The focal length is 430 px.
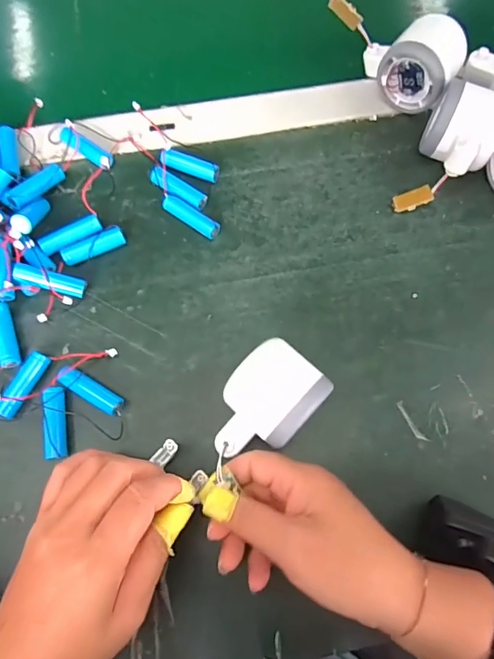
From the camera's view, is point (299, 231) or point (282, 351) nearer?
point (282, 351)

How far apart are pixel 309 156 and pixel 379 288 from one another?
5.45 inches

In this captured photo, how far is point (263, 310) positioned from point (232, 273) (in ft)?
0.14

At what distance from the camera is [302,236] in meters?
0.36

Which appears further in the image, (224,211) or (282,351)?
(224,211)

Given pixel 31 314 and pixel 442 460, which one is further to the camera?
pixel 31 314

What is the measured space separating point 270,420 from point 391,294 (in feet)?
0.49

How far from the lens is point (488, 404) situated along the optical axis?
316 millimetres

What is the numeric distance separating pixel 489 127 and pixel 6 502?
45.7 cm

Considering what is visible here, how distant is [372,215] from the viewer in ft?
1.21

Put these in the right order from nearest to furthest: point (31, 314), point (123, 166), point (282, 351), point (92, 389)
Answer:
1. point (282, 351)
2. point (92, 389)
3. point (31, 314)
4. point (123, 166)

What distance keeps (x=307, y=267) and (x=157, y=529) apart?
22.3 cm

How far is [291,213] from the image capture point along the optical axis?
1.214 feet

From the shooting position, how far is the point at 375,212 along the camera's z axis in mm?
368

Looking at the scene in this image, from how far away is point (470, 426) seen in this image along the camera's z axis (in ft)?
1.02

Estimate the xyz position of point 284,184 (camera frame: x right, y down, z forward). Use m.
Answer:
(0.033, -0.128, 0.379)

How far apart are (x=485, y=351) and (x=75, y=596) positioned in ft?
1.03

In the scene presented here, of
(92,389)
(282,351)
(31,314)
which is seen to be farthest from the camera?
(31,314)

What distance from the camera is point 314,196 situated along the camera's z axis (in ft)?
1.23

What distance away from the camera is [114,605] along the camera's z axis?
222 mm

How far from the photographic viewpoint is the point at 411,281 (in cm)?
34.6

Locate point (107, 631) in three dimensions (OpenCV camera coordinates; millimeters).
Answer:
(-70, 152, 214)

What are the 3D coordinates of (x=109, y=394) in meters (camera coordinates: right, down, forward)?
(-0.100, 0.047, 0.313)
